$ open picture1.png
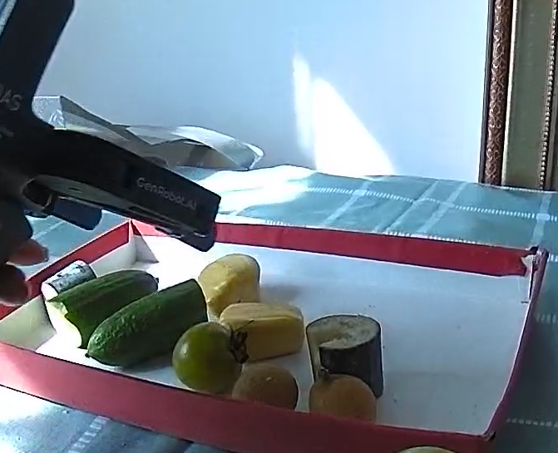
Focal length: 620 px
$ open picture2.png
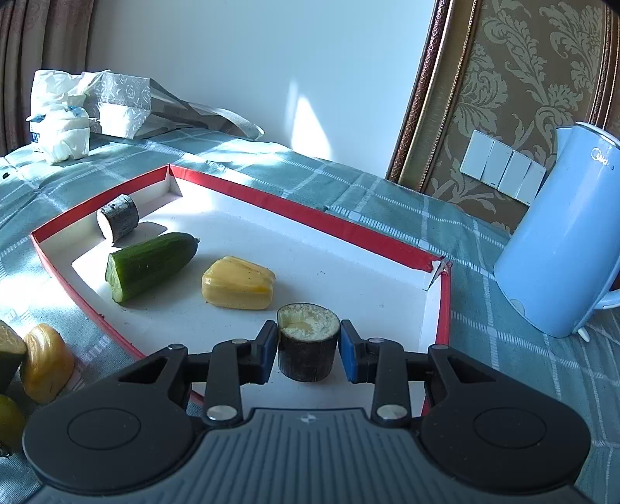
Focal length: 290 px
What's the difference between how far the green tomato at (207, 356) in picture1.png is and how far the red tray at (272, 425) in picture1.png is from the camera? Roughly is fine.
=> 5 centimetres
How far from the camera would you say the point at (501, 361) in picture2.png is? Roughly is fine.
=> 20 centimetres
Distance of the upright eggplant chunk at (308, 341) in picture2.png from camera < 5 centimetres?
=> No
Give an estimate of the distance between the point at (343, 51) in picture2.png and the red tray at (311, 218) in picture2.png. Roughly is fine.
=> 47 centimetres
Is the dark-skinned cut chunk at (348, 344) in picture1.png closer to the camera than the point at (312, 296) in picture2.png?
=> No
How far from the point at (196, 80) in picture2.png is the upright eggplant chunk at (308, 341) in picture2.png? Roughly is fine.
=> 82 centimetres
